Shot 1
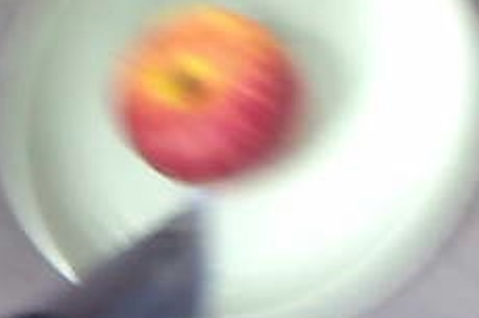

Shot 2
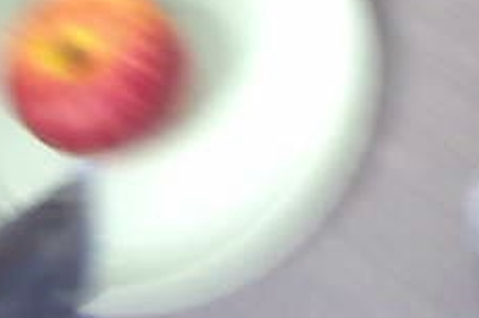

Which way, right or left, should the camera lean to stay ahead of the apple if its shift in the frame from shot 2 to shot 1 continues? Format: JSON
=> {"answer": "right"}
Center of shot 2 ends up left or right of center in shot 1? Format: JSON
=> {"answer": "right"}
